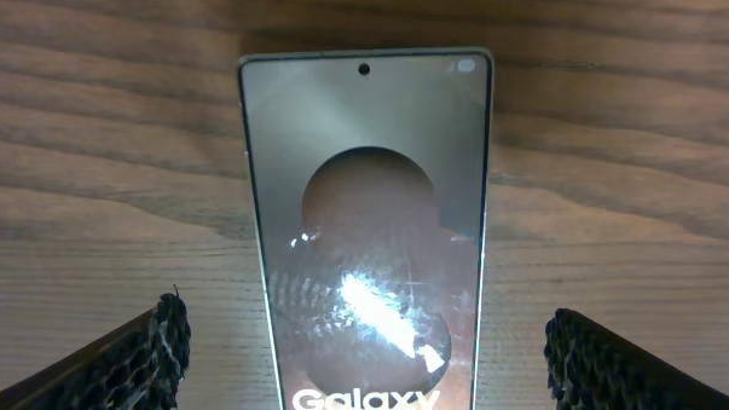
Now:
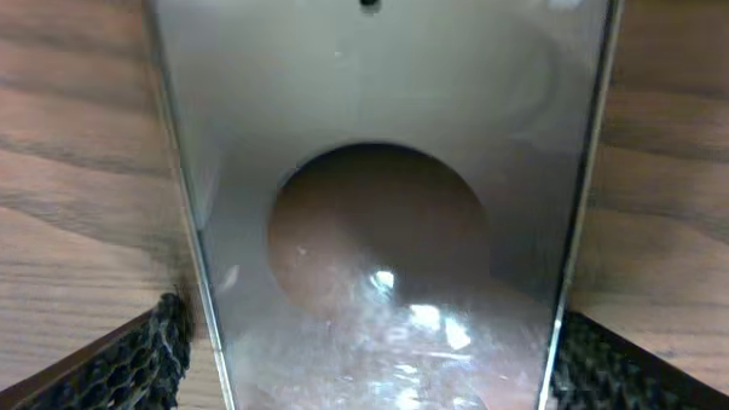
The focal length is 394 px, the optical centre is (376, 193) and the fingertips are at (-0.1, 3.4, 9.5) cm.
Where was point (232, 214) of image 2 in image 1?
[280, 196]
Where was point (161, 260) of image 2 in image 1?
[223, 234]
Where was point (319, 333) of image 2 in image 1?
[333, 274]
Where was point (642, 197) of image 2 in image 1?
[525, 177]
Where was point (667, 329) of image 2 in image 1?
[555, 263]
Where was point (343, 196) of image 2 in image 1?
[346, 181]
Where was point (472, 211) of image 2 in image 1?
[422, 187]
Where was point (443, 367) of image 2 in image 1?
[414, 291]
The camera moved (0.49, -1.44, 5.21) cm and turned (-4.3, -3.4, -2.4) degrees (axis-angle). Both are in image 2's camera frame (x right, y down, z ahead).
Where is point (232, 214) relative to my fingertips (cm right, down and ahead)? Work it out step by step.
Same point in image 1: (280, 196)
Lens distortion: small
Corrected for the turn = (280, 196) rotated by (4.3, 3.4, 2.4) degrees = (305, 163)
Shift in x = 305 - 232 = 73 px
Pixels from centre = 305 - 376 = -71 px
Depth = (focal length * move right - pixels from centre * move ahead) / shift = (394 * 0.49 - (-71) * 5.21) / 73 = (193.06 - (-369.91)) / 73 = 562.97 / 73 = 7.7 cm
Right of the camera = (x - centre x) * depth / focal length = (232 - 376) * 7.7 / 394 = -2.8 cm
Down from the camera = (y - centre y) * depth / focal length = (214 - 193) * 7.7 / 394 = 0.4 cm
Offset = (right, down, depth) - fingertips = (-2.8, 0.4, 7.7) - (-0.1, 3.4, 9.5) = (-2.7, -3.0, -1.8) cm
If I closed now, would that point be between the fingertips? no
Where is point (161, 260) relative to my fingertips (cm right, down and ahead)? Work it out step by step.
Same point in image 1: (223, 234)
Lens distortion: small
Corrected for the turn = (223, 234) rotated by (4.3, 3.4, 2.4) degrees = (249, 198)
Shift in x = 249 - 161 = 88 px
Pixels from centre = 249 - 376 = -127 px
Depth = (focal length * move right - pixels from centre * move ahead) / shift = (394 * 0.49 - (-127) * 5.21) / 88 = (193.06 - (-661.67)) / 88 = 854.73 / 88 = 9.7 cm
Right of the camera = (x - centre x) * depth / focal length = (161 - 376) * 9.7 / 394 = -5.3 cm
Down from the camera = (y - centre y) * depth / focal length = (260 - 193) * 9.7 / 394 = 1.6 cm
Offset = (right, down, depth) - fingertips = (-5.3, 1.6, 9.7) - (-0.1, 3.4, 9.5) = (-5.2, -1.8, 0.2) cm
If I closed now, would that point be between the fingertips? no
